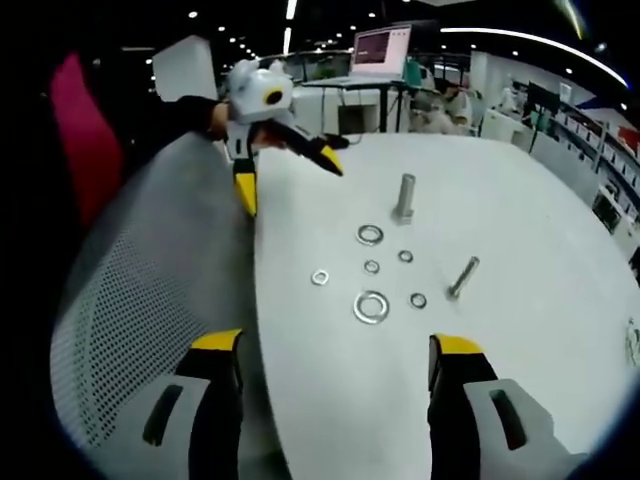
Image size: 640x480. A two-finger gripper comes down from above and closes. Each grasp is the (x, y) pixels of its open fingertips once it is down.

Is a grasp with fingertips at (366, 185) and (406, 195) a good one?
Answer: No

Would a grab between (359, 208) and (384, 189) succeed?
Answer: No

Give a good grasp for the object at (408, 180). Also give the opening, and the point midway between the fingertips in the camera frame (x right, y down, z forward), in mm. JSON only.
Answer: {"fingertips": [[391, 195], [419, 201]], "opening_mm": 39, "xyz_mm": [101, -60, 260]}

